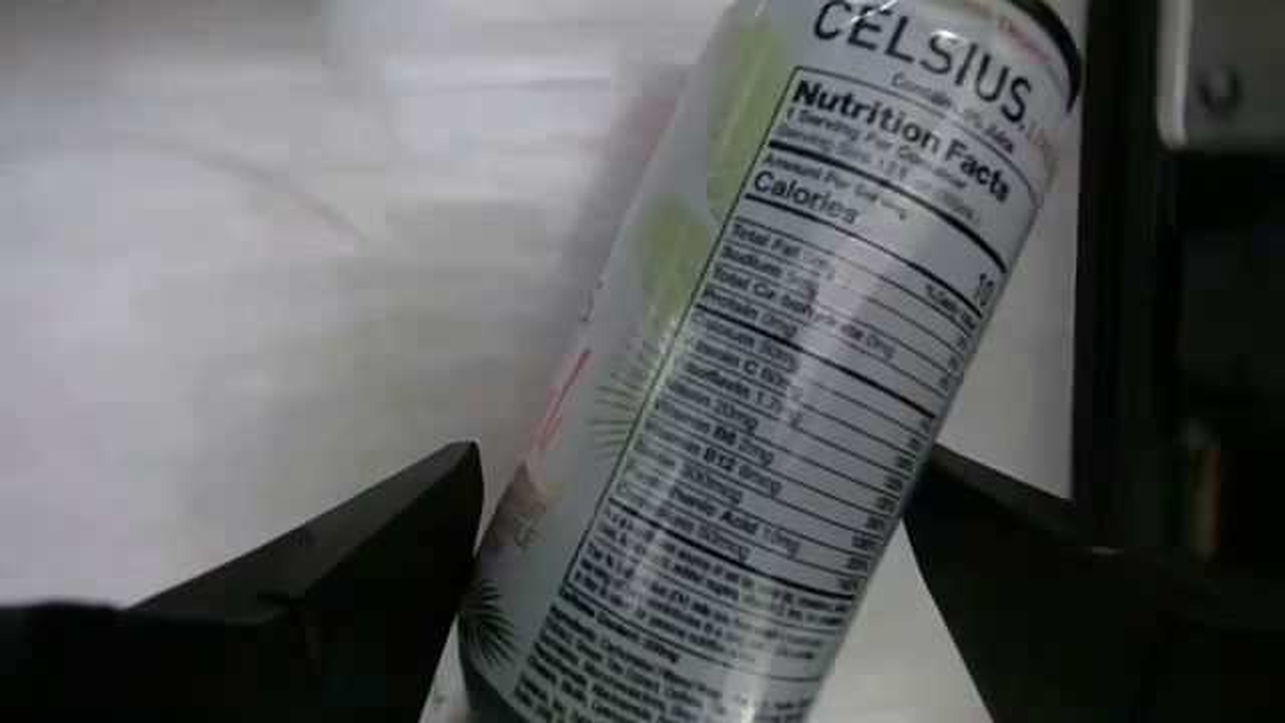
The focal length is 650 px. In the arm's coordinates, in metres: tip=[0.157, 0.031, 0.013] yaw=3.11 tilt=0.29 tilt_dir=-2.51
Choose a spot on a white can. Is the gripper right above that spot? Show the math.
White can: at (804, 342)
Spot straight below the gripper: (701, 471)
Offset right in the image ≈ -0.001 m
Offset up in the image ≈ 0.028 m
Image right, in the arm's axes = (cos(yaw), sin(yaw)) = (cos(3.11), sin(3.11)) = (-1.000, 0.032)
Image up, in the arm's axes = (-sin(yaw), cos(yaw)) = (-0.032, -1.000)
Move = offset right * image right + offset up * image up = -0.001 * (-1.000, 0.032) + 0.028 * (-0.032, -1.000) = (0.000, -0.028) m
Target = tip + move = (0.157, 0.031) + (0.000, -0.028) = (0.157, 0.003) m
Distance to move = sqrt(0.000^2 + (-0.028)^2) = 0.028 m
Lined up (within 0.02 m)? 0.028 >= 0.02, so no
